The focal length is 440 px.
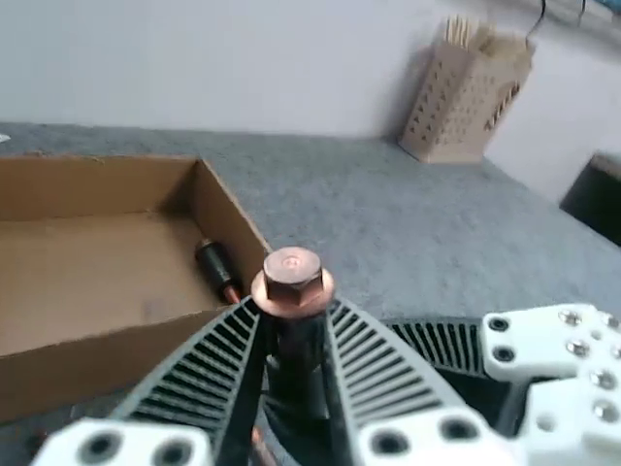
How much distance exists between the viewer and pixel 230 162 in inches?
18.46

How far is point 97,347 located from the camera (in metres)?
0.190

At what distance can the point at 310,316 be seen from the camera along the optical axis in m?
0.108

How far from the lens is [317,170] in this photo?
1.694 feet

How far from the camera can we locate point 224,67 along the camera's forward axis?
462mm

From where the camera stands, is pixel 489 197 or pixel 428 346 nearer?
pixel 428 346

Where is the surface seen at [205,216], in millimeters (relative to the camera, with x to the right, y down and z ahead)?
(-83, -14, 340)

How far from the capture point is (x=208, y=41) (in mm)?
437

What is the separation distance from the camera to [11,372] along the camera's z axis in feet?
0.570

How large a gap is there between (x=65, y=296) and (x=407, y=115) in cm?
51.8

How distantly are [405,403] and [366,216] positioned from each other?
1.248 feet

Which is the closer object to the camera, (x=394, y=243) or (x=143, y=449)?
(x=143, y=449)

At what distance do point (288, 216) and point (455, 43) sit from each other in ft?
1.187

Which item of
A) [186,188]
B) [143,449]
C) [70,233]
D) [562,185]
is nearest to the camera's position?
[143,449]

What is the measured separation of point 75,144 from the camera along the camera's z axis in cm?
40.9

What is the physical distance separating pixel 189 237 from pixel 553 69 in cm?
65.6

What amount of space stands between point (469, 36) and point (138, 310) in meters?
0.552

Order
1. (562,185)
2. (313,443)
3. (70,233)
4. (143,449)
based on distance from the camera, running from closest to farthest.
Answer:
(143,449)
(313,443)
(70,233)
(562,185)

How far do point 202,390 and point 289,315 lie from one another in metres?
0.027

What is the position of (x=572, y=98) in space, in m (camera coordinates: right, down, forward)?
(0.458, -0.237, 0.772)

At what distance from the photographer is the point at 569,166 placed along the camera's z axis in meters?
0.902

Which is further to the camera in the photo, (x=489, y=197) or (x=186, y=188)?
(x=489, y=197)

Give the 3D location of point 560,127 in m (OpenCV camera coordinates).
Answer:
(0.454, -0.194, 0.804)
